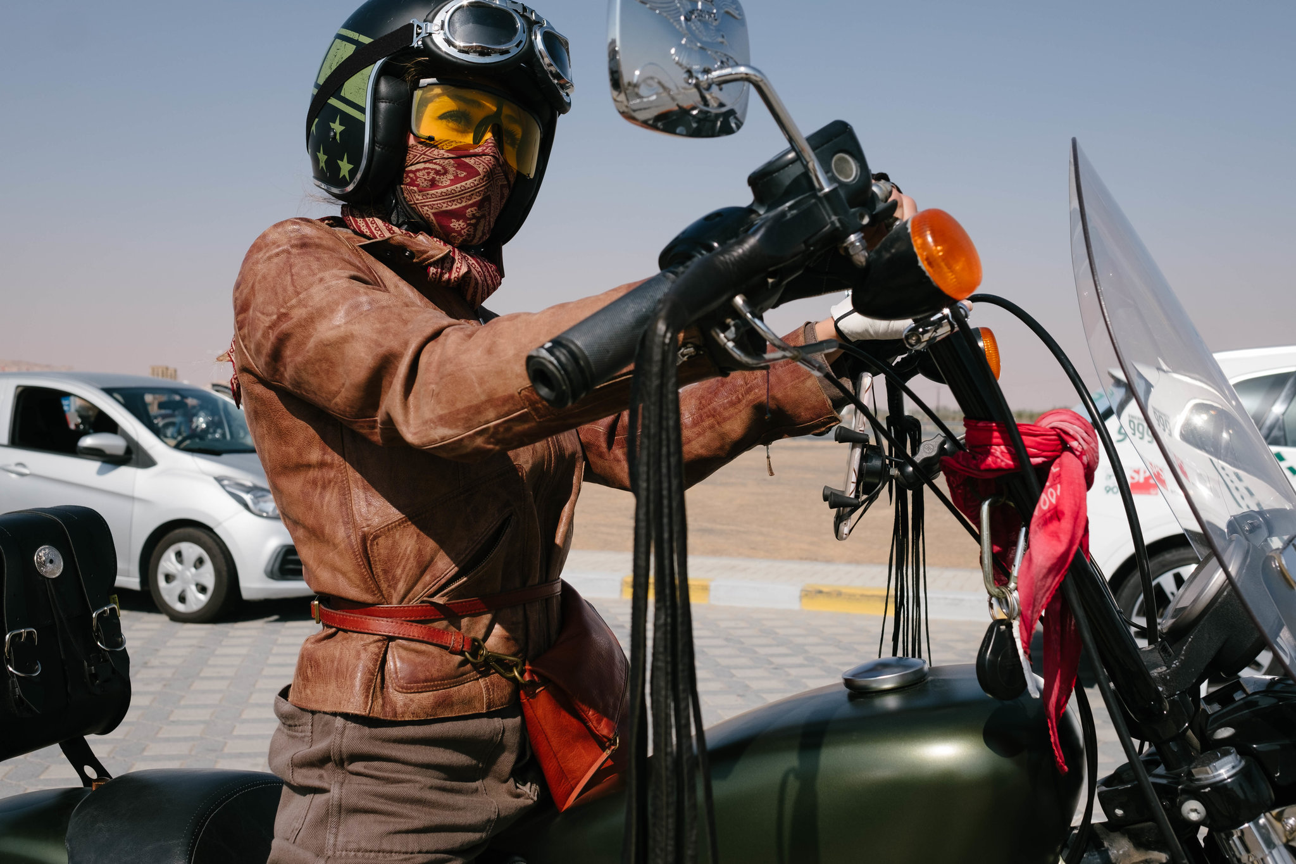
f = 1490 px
### Depth estimate for the black handlebar grip, please. (Unit: m) Number only.
1.07

### Depth estimate for the red patterned scarf at [1047, 530], please. (Unit: m) Number only.
1.20

### What's the z-distance of the chrome fuel cap from the camera? (Unit: m) Number only.
1.38

### Please verify whether the lens is less than 3 m from the brake lever.
Yep

### please estimate depth for the patterned bandana face mask
(Unit: m) Number only.
1.63

### how far away is the spot at pixel [981, 725] from the camera in this shot
(Unit: m) Number only.
1.28

### Depth to the spot at pixel [405, 35], please. (Unit: m) Number only.
1.60

